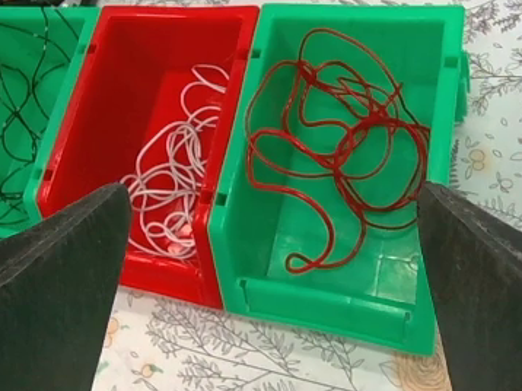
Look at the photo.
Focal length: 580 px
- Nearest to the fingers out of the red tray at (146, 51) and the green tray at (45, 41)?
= red tray
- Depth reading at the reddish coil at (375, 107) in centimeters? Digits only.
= 37.8
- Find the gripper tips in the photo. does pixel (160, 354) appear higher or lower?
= lower
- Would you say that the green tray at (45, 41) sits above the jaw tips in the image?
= yes
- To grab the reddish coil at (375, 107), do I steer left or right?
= right
